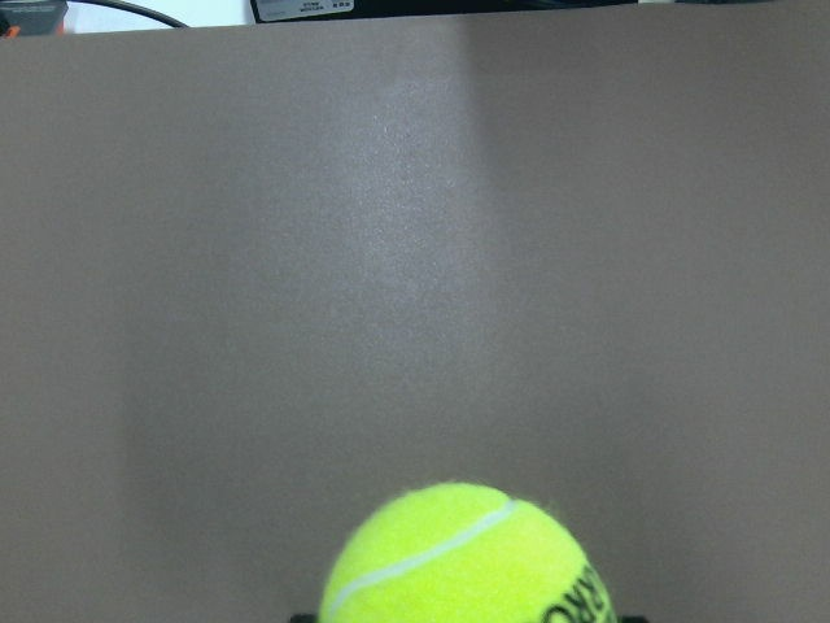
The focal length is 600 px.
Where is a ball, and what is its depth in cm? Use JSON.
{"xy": [457, 552], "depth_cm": 13.0}
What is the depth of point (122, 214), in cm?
21.5
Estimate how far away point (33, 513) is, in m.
0.182
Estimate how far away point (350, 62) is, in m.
0.240
